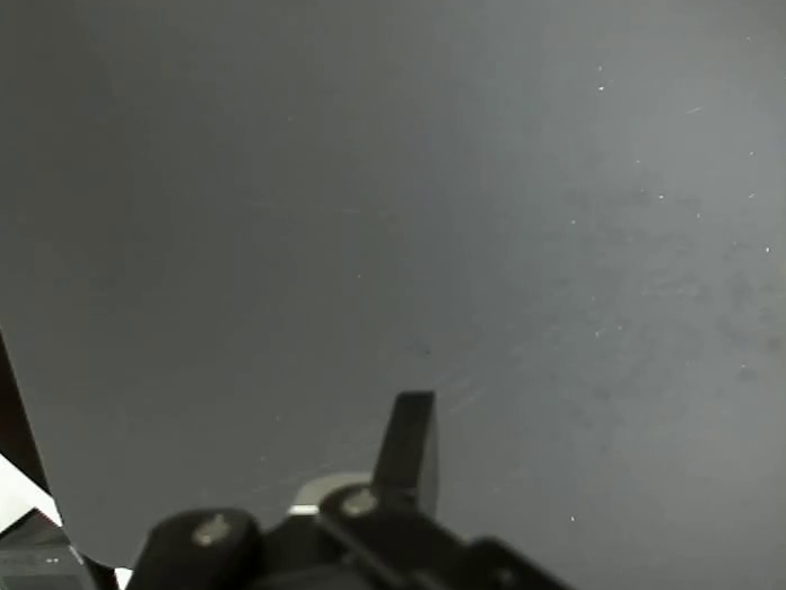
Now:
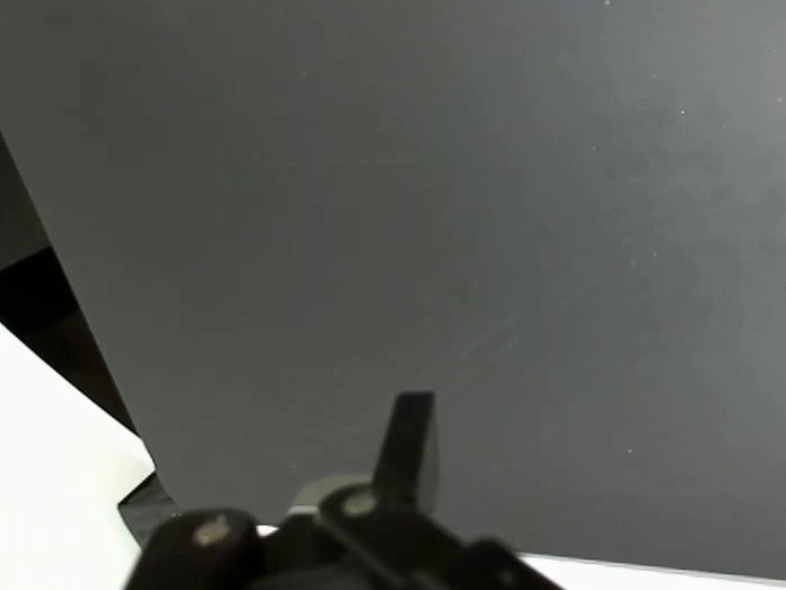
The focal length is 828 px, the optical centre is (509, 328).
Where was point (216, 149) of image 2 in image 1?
[183, 182]
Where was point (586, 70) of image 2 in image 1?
[573, 148]
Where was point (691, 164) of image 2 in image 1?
[663, 246]
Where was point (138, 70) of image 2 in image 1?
[110, 94]
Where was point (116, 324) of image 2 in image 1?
[40, 351]
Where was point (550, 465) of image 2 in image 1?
[490, 526]
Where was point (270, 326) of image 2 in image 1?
[213, 365]
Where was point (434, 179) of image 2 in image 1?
[409, 234]
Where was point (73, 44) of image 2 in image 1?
[43, 60]
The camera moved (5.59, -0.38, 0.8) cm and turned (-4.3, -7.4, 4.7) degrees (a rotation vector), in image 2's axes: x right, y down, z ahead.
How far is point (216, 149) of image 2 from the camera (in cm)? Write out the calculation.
In image 1: (183, 182)
Lens distortion: small
With the camera's turn undone = (183, 182) rotated by (4.3, 7.4, -4.7) degrees = (284, 147)
Parallax in x = 284 - 216 = 68 px
Pixels from centre = 284 - 509 = -225 px
Depth = (focal length × move right - pixels from centre × move ahead) / parallax = (828 × 5.59 - (-225) × 0.8) / 68 = (4628.52 - (-180)) / 68 = 4808.52 / 68 = 70.7 cm
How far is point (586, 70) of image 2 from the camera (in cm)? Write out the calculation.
In image 1: (573, 148)
Lens distortion: small
With the camera's turn undone = (573, 148) rotated by (4.3, 7.4, -4.7) degrees = (666, 69)
Parallax in x = 666 - 586 = 80 px
Pixels from centre = 666 - 509 = 157 px
Depth = (focal length × move right - pixels from centre × move ahead) / parallax = (828 × 5.59 - 157 × 0.8) / 80 = (4628.52 - 125.6) / 80 = 4502.92 / 80 = 56.3 cm
